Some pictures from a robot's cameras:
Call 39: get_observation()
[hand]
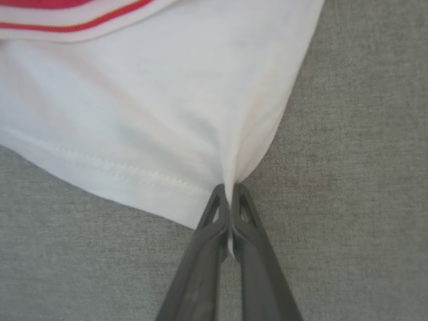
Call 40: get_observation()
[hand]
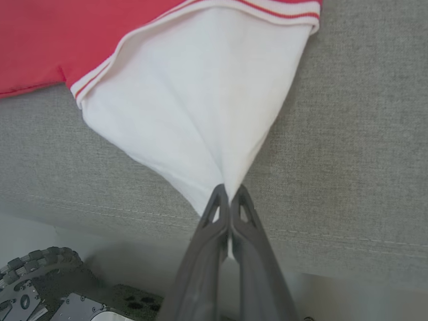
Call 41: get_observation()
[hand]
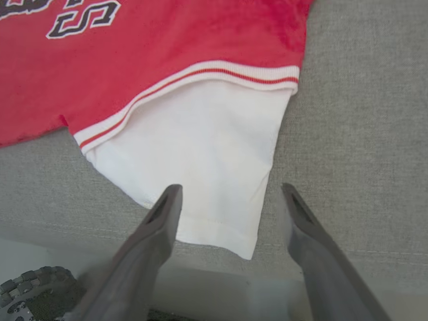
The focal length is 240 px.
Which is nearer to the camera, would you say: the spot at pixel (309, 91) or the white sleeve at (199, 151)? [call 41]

spot at pixel (309, 91)

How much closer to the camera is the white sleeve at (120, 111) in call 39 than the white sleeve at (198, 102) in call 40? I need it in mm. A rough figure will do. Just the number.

34

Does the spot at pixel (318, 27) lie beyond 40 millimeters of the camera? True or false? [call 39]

true

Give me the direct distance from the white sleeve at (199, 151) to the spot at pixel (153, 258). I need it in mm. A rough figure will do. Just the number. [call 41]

92

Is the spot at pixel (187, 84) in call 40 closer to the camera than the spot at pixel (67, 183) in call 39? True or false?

false

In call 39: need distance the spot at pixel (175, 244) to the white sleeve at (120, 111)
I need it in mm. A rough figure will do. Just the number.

57

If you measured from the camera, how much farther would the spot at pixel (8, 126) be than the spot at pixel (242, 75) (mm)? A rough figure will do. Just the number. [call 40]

96

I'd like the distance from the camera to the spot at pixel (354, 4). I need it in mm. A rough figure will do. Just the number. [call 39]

87

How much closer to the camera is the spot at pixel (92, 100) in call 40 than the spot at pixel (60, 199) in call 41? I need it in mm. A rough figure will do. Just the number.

52

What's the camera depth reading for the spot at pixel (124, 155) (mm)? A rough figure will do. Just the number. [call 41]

175

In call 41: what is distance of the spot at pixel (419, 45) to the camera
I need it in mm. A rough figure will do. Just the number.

122

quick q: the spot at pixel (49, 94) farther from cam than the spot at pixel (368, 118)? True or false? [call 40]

true

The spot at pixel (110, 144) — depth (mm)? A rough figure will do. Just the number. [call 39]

100

